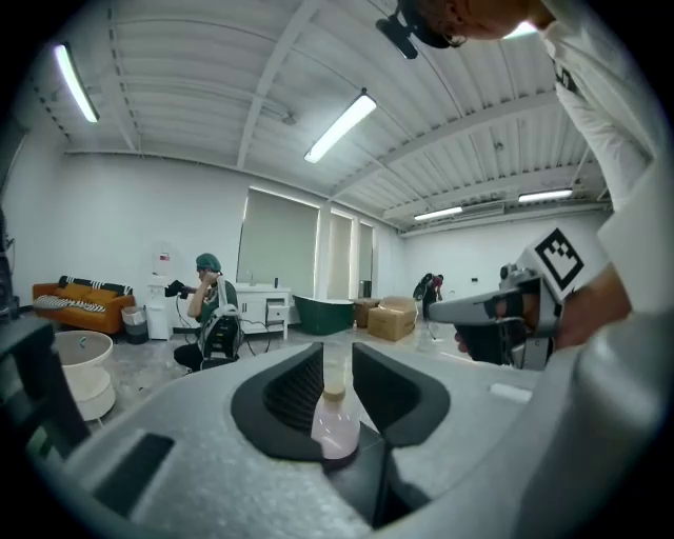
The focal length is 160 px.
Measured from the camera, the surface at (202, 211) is 2.05 meters away.
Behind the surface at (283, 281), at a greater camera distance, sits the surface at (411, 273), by 1.94 meters.
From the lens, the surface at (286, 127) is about 1.68 meters away.
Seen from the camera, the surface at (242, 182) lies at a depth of 2.45 meters.
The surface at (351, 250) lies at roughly 4.06 meters from the camera.
